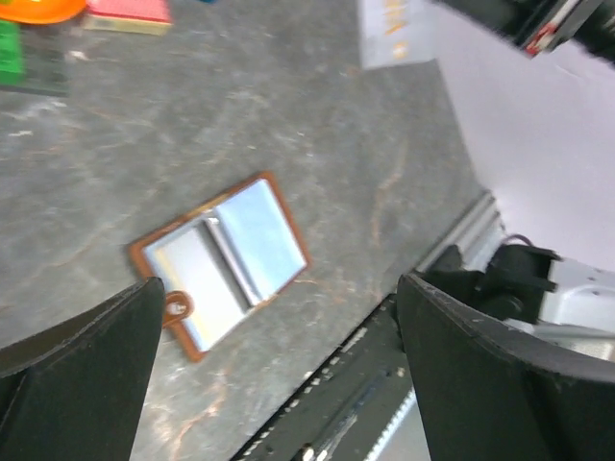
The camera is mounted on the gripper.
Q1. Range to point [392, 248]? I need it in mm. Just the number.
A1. 538

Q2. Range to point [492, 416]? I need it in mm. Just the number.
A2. 83

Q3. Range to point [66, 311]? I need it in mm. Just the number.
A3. 262

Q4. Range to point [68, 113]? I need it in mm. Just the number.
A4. 279

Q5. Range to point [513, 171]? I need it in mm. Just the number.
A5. 744

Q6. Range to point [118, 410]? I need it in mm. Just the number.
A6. 104

